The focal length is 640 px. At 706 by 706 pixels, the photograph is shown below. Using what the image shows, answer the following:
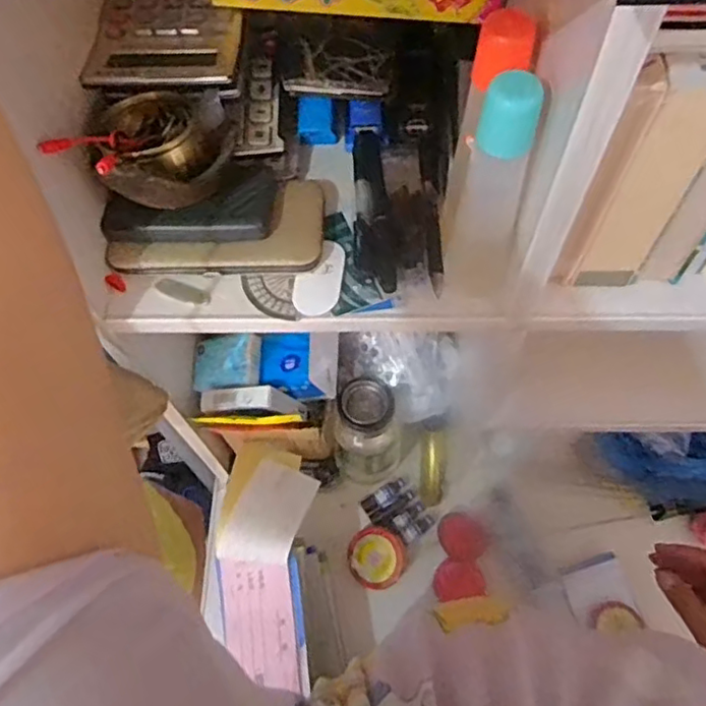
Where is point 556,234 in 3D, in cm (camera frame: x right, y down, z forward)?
(11.5, -6.7, 36.0)

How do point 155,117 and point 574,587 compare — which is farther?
point 574,587

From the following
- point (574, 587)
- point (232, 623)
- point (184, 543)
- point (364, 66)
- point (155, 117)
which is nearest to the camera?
point (155, 117)

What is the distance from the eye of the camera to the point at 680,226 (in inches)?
15.57

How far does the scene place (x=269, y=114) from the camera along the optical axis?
485 mm

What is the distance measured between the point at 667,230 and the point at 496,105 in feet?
0.513

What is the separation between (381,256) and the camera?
18.17 inches

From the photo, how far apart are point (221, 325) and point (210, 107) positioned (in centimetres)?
15.1

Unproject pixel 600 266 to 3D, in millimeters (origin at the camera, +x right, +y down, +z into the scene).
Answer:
(170, -60, 439)

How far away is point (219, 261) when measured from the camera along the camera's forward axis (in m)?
0.463

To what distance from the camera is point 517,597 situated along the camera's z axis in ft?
2.532

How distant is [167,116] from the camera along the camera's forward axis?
43.3 cm

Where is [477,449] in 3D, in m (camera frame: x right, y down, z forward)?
(0.161, 0.124, 0.830)

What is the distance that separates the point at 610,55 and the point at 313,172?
286 millimetres

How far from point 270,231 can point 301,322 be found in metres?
0.069

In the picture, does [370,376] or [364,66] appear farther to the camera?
[370,376]

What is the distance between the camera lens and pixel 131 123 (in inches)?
17.24

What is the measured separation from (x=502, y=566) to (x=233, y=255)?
0.536 meters

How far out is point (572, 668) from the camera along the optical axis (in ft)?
0.932

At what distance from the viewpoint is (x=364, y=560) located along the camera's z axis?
2.587 feet

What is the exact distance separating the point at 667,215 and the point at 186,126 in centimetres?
31.2

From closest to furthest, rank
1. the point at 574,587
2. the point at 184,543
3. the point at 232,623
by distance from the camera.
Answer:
the point at 232,623 → the point at 574,587 → the point at 184,543

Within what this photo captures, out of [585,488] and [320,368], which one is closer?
[320,368]
